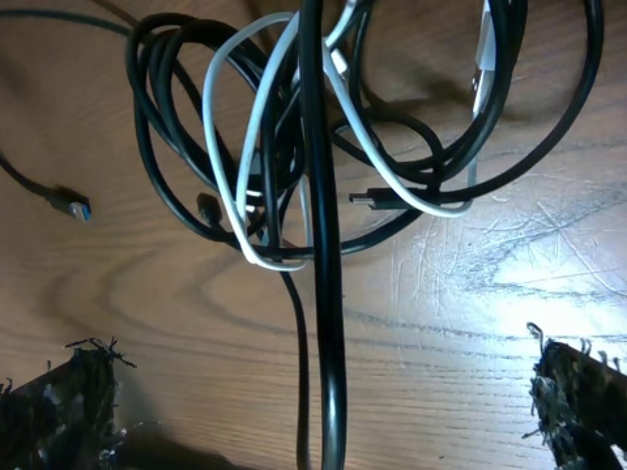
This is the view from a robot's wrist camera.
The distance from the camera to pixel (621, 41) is 147 mm.
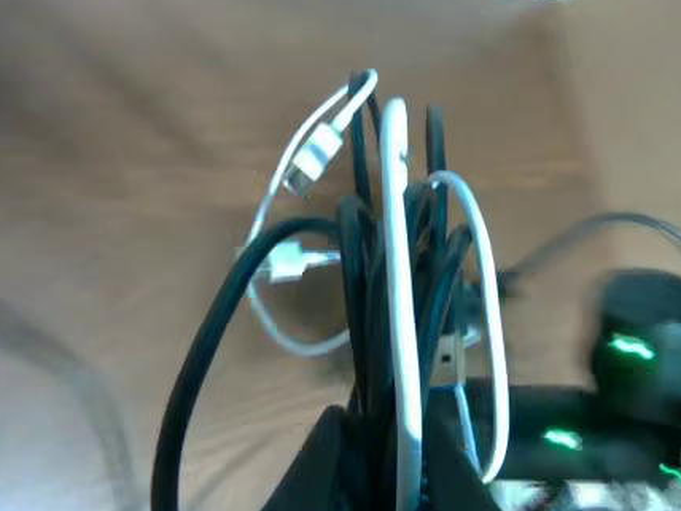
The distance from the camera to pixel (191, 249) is 394 mm.
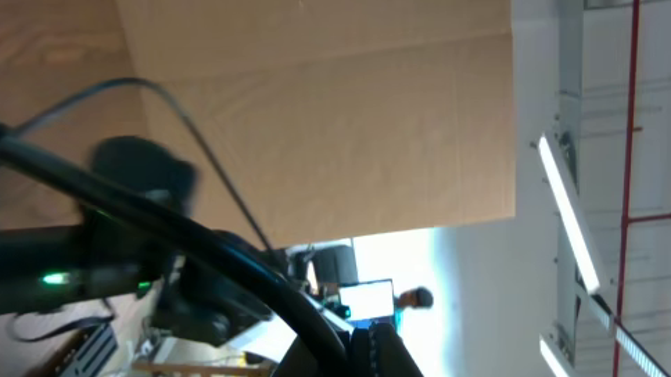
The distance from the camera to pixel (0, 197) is 559 mm.
